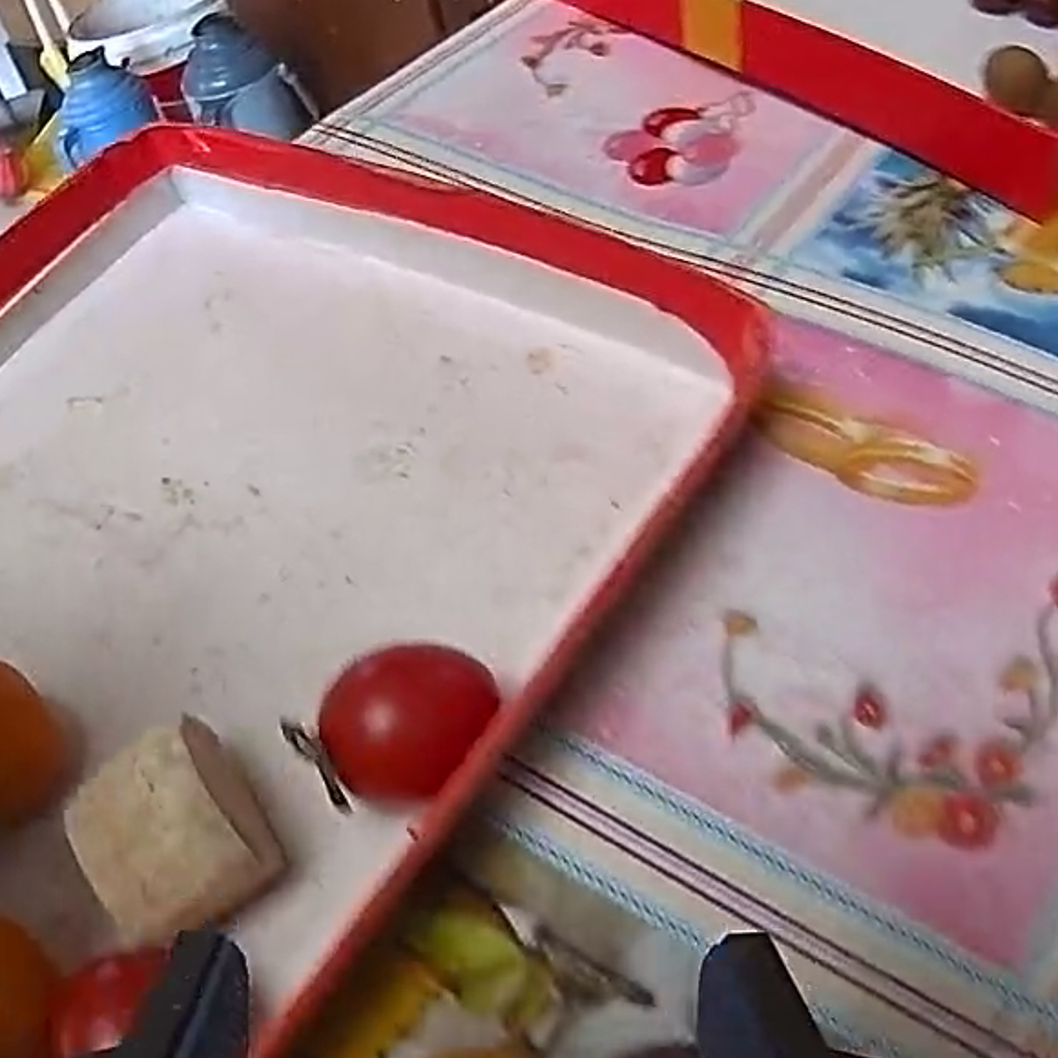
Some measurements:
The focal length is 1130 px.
width (the tomato at <411, 708>) ... 0.026 m
distance camera to the red-rimmed white tray at <258, 413> ... 0.266 m
straight-line distance the red-rimmed white tray at <258, 413> to the tomato at <411, 708> ... 0.111 m
camera depth of the tomato at <411, 708> ... 0.189 m
